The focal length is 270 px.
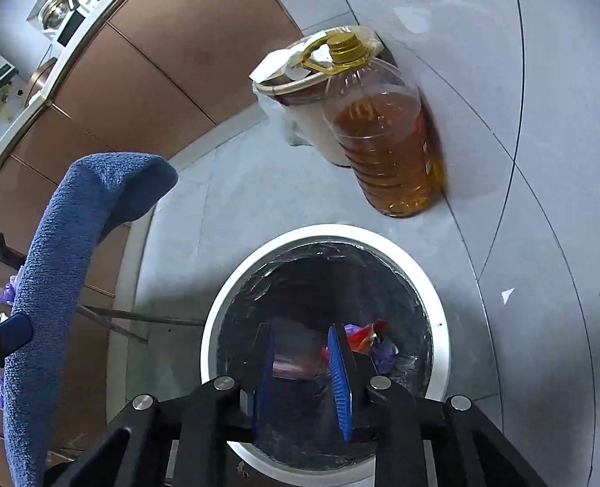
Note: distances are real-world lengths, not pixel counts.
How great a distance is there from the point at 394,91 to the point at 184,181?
3.204 ft

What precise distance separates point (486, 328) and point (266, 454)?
384 millimetres

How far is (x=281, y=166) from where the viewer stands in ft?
2.588

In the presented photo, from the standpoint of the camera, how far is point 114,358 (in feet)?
2.579

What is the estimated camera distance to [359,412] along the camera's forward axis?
6.6 cm

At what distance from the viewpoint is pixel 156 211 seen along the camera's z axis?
1.105 metres

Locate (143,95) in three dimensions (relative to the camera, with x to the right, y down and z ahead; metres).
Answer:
(-0.573, -0.562, 0.756)

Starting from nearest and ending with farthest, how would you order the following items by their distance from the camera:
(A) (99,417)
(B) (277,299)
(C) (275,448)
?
1. (C) (275,448)
2. (B) (277,299)
3. (A) (99,417)

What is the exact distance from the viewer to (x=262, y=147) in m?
0.892

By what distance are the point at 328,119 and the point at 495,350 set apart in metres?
0.458

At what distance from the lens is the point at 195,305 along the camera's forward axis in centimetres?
70.3

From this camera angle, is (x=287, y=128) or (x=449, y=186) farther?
(x=287, y=128)

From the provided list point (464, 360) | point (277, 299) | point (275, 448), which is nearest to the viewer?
point (275, 448)

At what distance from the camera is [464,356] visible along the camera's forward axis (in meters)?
0.352

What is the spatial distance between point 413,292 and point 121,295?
3.597ft

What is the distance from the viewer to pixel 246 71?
0.768m

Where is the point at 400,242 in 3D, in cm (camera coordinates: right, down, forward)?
(19.9, -0.4, 50.4)

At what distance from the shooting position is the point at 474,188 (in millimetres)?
285

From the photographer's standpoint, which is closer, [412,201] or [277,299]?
[277,299]

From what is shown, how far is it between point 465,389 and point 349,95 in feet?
1.641

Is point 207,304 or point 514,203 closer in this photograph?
point 514,203

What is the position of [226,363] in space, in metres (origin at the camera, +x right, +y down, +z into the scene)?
(-0.084, 0.134, 0.273)

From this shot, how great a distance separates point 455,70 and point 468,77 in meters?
0.025
